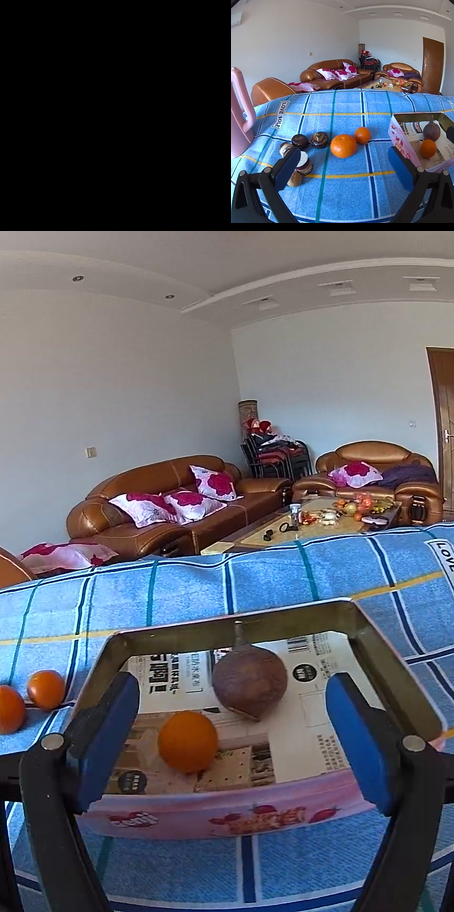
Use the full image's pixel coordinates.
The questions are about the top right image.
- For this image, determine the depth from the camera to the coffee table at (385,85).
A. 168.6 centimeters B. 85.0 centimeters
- A
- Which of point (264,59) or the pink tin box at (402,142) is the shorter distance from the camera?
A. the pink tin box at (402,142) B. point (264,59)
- A
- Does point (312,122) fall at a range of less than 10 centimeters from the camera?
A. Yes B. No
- B
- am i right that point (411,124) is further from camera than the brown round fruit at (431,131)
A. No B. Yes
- B
